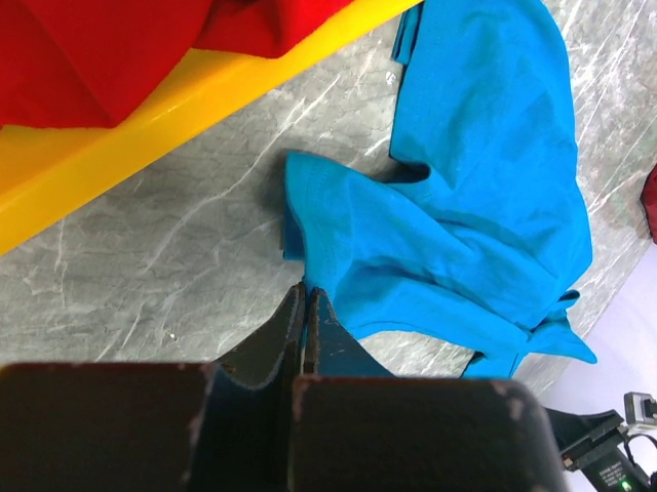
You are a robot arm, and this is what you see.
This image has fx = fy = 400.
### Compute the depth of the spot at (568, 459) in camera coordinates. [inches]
20.6in.

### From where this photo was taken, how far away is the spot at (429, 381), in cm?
3.3cm.

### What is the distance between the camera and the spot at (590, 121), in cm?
36.7cm.

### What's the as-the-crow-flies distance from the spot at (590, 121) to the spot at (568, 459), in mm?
432mm.

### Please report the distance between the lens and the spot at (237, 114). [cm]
17.5cm.

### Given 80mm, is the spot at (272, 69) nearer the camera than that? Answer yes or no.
No.

